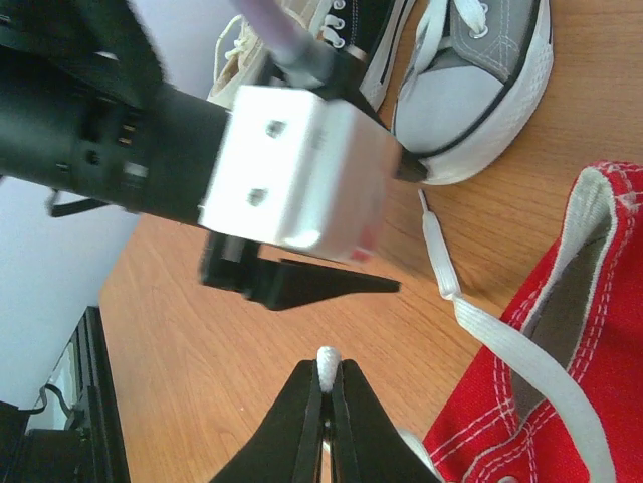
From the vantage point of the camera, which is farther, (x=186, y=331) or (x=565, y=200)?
(x=186, y=331)

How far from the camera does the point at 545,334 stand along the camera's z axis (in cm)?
12.9

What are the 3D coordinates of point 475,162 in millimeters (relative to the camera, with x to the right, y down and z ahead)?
(81, -41, 208)

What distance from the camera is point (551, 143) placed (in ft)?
0.66

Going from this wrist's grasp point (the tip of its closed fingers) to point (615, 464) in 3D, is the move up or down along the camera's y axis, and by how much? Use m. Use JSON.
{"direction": "down", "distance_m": 0.032}

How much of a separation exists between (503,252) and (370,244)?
0.11 meters

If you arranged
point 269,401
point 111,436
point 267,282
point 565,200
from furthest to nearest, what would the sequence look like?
point 111,436 > point 269,401 > point 565,200 > point 267,282

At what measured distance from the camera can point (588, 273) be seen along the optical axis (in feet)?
0.39

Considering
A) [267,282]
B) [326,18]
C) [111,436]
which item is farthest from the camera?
[111,436]

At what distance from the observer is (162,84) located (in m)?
0.15

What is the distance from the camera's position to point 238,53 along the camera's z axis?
0.44 meters

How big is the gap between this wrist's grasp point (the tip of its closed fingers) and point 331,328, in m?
0.17

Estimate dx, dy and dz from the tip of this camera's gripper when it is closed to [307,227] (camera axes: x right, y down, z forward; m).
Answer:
(-0.005, -0.037, 0.007)

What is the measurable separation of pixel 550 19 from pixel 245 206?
0.22m

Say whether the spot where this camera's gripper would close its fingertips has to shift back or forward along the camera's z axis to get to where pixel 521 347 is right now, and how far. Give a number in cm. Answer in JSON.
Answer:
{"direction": "forward", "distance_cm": 1.8}

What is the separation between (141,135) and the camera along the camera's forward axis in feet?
0.49

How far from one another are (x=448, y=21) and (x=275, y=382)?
254 mm

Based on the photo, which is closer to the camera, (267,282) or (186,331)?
(267,282)

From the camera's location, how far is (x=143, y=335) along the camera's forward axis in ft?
1.56

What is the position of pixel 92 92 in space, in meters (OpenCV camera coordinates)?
(-0.085, -0.055, 0.145)

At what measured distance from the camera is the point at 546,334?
0.13 metres

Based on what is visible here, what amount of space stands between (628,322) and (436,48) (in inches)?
6.62

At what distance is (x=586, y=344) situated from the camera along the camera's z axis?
12.4cm

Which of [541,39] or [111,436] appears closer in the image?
[541,39]

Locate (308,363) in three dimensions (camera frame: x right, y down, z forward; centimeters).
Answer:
(-0.3, 2.7, 8.7)

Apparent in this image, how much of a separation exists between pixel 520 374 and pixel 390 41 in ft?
0.91

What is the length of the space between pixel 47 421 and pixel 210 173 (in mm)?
671
